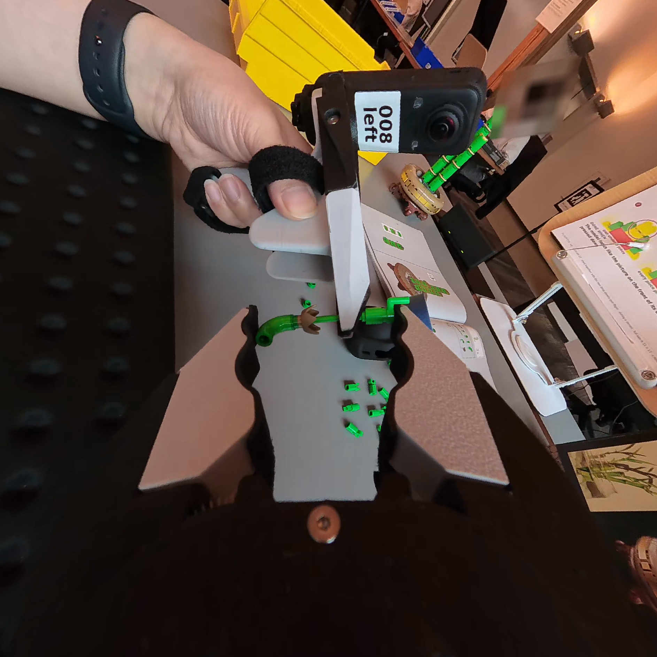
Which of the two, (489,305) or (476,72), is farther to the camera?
(489,305)

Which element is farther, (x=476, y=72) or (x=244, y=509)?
(x=476, y=72)

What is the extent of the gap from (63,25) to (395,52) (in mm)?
3514

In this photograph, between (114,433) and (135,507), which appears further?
(114,433)

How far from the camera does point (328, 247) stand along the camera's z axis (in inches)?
5.29

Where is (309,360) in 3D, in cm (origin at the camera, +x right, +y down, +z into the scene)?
(-1.6, 2.6, 23.0)

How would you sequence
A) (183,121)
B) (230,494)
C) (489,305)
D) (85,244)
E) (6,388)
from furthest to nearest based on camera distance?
(489,305) > (183,121) > (85,244) > (6,388) > (230,494)

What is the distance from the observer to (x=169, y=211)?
194mm

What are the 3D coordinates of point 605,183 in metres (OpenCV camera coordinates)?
(4.795, -2.514, 4.868)

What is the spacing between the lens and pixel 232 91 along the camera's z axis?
0.153 meters

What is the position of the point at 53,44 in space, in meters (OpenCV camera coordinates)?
(-0.151, -0.155, 0.154)

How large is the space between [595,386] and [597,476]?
2.301 m

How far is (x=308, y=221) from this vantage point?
0.142 meters

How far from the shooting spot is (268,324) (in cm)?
12.6

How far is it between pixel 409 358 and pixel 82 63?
0.239 meters

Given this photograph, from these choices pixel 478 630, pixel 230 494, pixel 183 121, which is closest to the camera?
pixel 478 630

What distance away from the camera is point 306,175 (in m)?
0.137

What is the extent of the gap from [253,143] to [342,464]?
0.696 ft

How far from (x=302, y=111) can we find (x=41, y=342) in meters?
0.202

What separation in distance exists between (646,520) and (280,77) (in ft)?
2.203

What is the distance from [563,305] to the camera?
1.463 m

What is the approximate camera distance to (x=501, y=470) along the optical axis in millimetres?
62

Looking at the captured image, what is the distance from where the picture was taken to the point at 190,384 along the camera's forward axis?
85 mm
